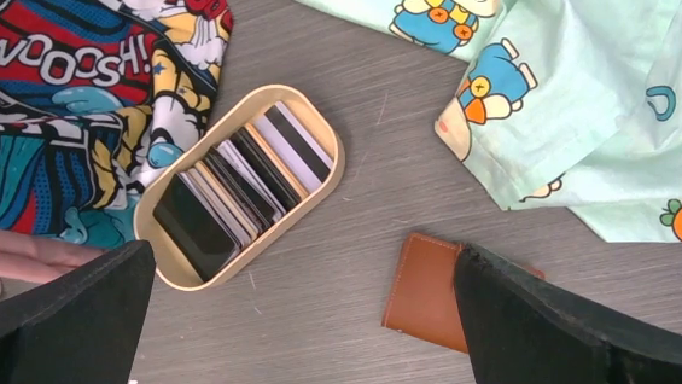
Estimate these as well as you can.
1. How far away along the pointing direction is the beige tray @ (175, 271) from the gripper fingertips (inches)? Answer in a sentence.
The beige tray is 6.1 in ahead.
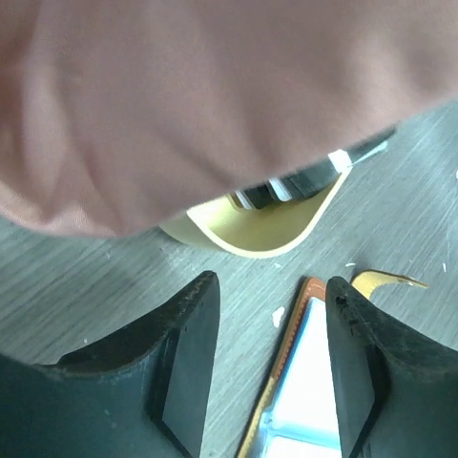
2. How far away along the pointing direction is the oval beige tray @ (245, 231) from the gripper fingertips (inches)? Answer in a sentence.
The oval beige tray is 1.2 in ahead.
